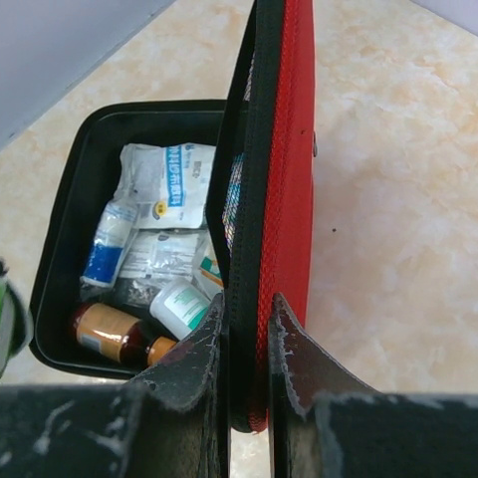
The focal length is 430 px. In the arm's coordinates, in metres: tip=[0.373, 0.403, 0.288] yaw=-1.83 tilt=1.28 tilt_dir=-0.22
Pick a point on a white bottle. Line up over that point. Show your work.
White bottle: at (180, 303)
Going straight down, the gripper lands at: (252, 301)
Offset right in the picture ≈ -0.097 m
Offset up in the picture ≈ 0.060 m
Picture right, in the arm's axes = (cos(yaw), sin(yaw)) = (cos(-1.83), sin(-1.83)) = (-0.256, -0.967)
Picture up, in the arm's axes = (-sin(yaw), cos(yaw)) = (0.967, -0.256)
Move = offset right * picture right + offset up * picture up = -0.097 * (-0.256, -0.967) + 0.060 * (0.967, -0.256) = (0.083, 0.078) m
New position = tip + move = (0.373, 0.403) + (0.083, 0.078) = (0.456, 0.481) m
Distance to move = sqrt(0.083^2 + 0.078^2) = 0.114 m
Already lined up (within 0.02 m)? 0.114 >= 0.02, so no
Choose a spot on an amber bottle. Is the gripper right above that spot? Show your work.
Amber bottle: at (113, 333)
Going straight down, the gripper lands at: (252, 301)
Offset right in the picture ≈ -0.158 m
Offset up in the picture ≈ 0.036 m (measured parallel to the ground, though from here the point appears below the landing spot)
Picture right, in the arm's axes = (cos(yaw), sin(yaw)) = (cos(-1.83), sin(-1.83)) = (-0.256, -0.967)
Picture up, in the arm's axes = (-sin(yaw), cos(yaw)) = (0.967, -0.256)
Move = offset right * picture right + offset up * picture up = -0.158 * (-0.256, -0.967) + 0.036 * (0.967, -0.256) = (0.075, 0.144) m
New position = tip + move = (0.373, 0.403) + (0.075, 0.144) = (0.448, 0.547) m
Distance to move = sqrt(0.075^2 + 0.144^2) = 0.162 m
Lined up (within 0.02 m)? 0.162 >= 0.02, so no
